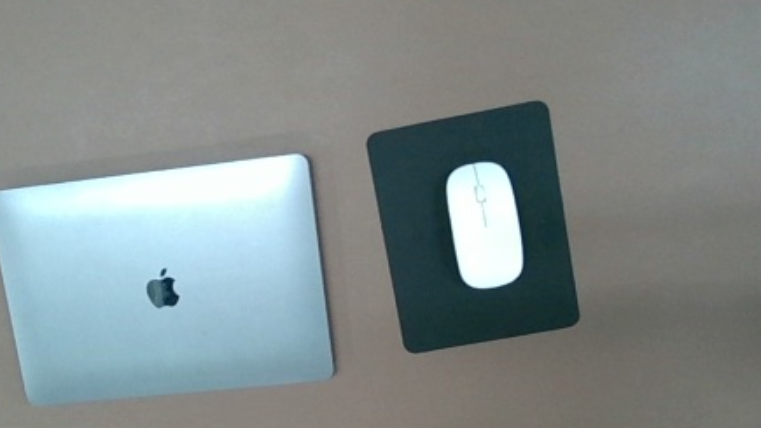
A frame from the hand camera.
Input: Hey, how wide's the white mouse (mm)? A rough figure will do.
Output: 58
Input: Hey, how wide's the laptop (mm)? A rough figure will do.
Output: 210
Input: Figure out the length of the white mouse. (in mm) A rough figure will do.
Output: 111
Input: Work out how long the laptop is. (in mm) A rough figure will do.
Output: 306
